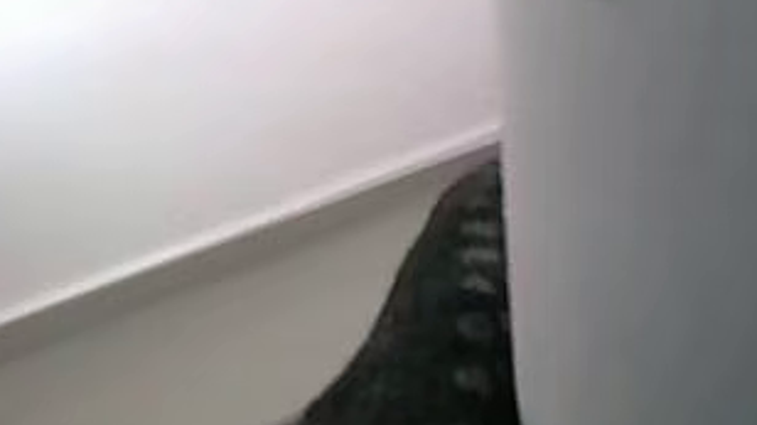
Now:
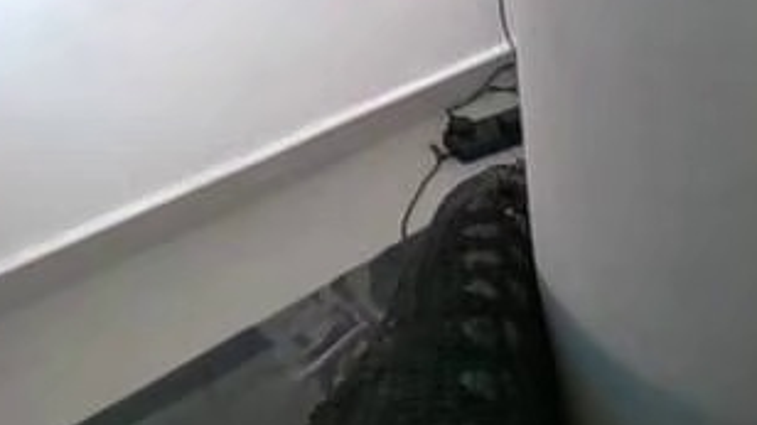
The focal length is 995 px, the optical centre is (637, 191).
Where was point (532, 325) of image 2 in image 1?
on the gripper
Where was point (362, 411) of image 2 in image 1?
on the gripper
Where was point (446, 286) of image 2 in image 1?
on the gripper
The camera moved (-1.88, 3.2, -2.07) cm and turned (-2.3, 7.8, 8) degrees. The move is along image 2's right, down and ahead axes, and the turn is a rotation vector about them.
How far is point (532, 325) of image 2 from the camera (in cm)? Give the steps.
In image 1: it moves with the camera, so can't triangulate
Estimated depth ≈ 7.5 cm
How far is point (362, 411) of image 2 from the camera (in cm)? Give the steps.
In image 1: it moves with the camera, so can't triangulate
Estimated depth ≈ 6.5 cm
